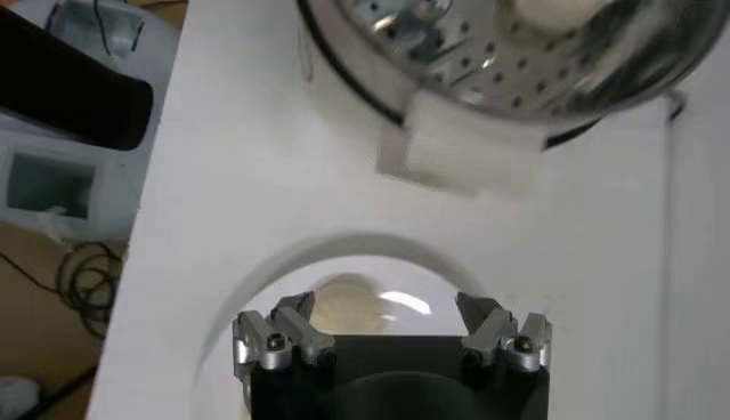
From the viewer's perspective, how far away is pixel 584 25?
10.70 inches

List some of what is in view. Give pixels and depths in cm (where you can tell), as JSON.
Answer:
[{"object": "steamer", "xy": [502, 57]}, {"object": "baozi", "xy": [342, 311], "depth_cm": 36.3}]

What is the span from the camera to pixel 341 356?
152mm

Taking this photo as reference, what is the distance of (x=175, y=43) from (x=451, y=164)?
0.93m

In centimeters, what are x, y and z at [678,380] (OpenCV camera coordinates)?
(33.5, 18.3, 40.2)

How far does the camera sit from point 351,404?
0.12m

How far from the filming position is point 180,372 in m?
0.34

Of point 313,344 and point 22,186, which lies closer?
point 313,344

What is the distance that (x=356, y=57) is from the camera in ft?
0.85

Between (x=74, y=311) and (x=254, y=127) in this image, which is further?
(x=74, y=311)

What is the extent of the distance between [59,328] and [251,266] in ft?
3.13

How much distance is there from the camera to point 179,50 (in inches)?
14.94

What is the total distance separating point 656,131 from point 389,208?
1.091ft

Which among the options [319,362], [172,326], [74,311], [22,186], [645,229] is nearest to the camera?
[319,362]

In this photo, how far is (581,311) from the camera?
398mm

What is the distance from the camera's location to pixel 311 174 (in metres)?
0.38

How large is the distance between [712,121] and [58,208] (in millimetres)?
1164

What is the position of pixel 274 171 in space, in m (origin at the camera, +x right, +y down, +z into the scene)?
(-0.096, -0.040, 0.376)
